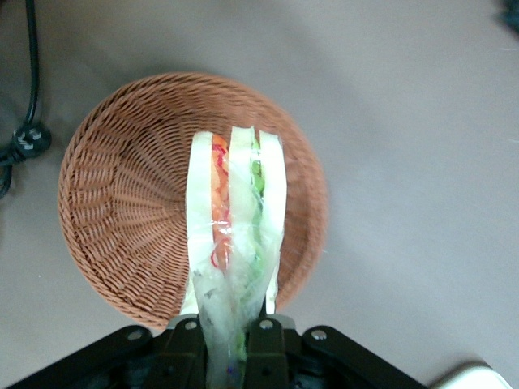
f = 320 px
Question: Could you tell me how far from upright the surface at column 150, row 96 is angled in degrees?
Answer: 30

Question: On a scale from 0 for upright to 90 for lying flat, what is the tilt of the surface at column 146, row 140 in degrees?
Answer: 82

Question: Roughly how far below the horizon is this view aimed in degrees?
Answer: 79

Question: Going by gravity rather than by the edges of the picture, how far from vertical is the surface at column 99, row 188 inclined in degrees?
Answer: 34

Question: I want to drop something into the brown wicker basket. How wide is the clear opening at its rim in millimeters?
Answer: 269

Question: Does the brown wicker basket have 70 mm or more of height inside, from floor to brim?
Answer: No

